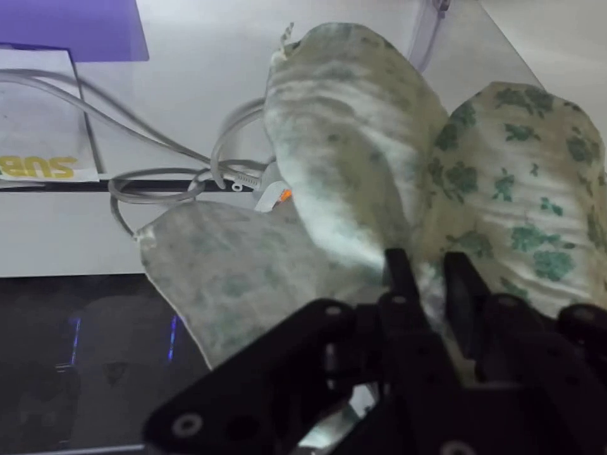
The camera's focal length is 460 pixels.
Prompt: From where this photo was taken, how far away is point <543, 162>? [millimetres] Roughly is fine. Answer in JSON.
Response: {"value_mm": 172}

Prompt: From where this photo was taken, how far away is the cloth at <520, 190>? [millimetres] Roughly is fine. Answer in JSON.
Response: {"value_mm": 172}

Prompt: From where this photo was taken, how far away is point <518, 342>? [millimetres] Roughly is fine. Answer in JSON.
Response: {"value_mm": 98}

Prompt: From where this photo was taken, how far away is point <66, 52>? [millimetres] Roughly is fine. Answer in JSON.
Response: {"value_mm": 467}

